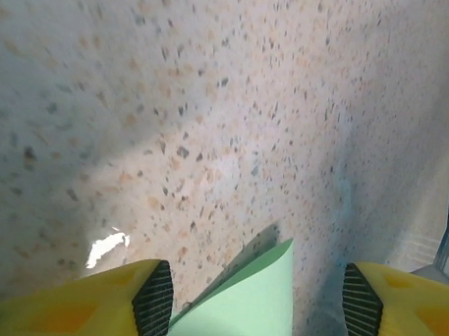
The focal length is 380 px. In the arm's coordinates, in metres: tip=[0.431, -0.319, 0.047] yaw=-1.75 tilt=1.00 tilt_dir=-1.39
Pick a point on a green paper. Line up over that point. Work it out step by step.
Green paper: at (236, 332)
Spot straight below the gripper: (159, 241)
Offset right in the picture ~ 0.035 m
Offset up in the picture ~ -0.052 m
Picture right, in the arm's axes = (cos(yaw), sin(yaw)) = (cos(-1.75), sin(-1.75)) = (-0.178, -0.984)
Picture up, in the arm's axes = (-sin(yaw), cos(yaw)) = (0.984, -0.178)
Move = offset right * picture right + offset up * picture up = 0.035 * (-0.178, -0.984) + (-0.052) * (0.984, -0.178) = (-0.057, -0.025) m
Goal = tip + move = (0.431, -0.319) + (-0.057, -0.025) = (0.374, -0.344) m
Distance to move = sqrt((-0.057)**2 + (-0.025)**2) = 0.062 m
Lined up already (within 0.02 m)? 0.062 >= 0.02, so no
